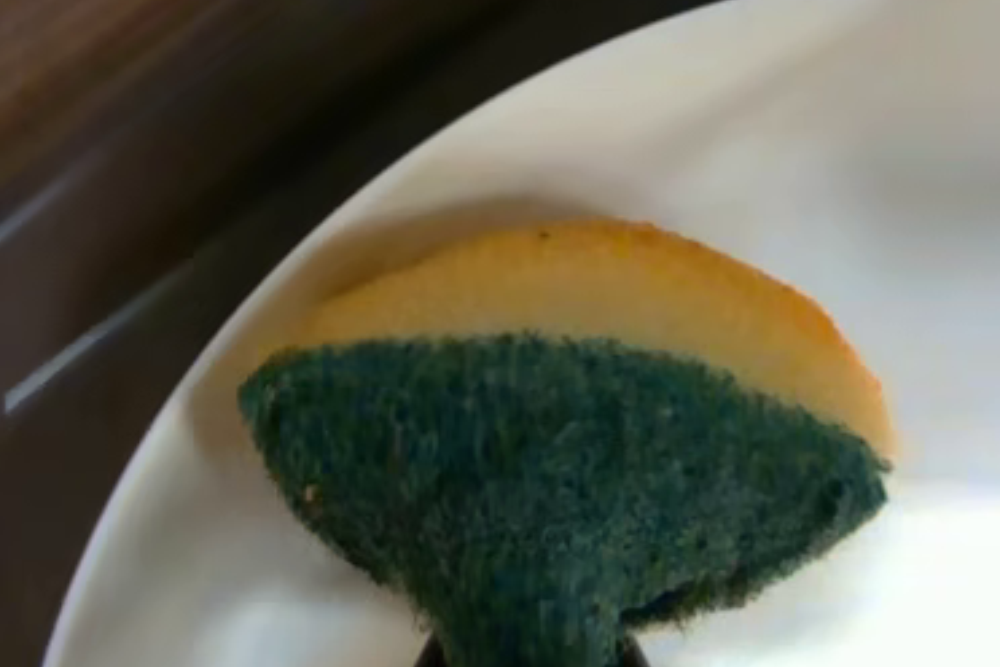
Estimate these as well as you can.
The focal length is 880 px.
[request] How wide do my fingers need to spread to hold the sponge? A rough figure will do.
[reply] About 47 millimetres.
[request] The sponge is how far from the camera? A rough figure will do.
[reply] About 71 millimetres.
